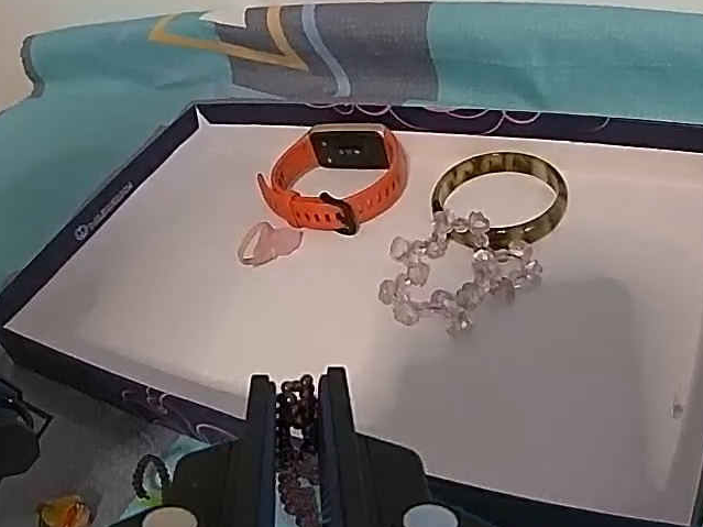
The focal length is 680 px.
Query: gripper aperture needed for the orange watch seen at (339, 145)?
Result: about 7 cm
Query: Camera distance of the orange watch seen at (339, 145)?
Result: about 34 cm
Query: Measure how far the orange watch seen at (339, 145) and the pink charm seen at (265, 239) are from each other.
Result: about 7 cm
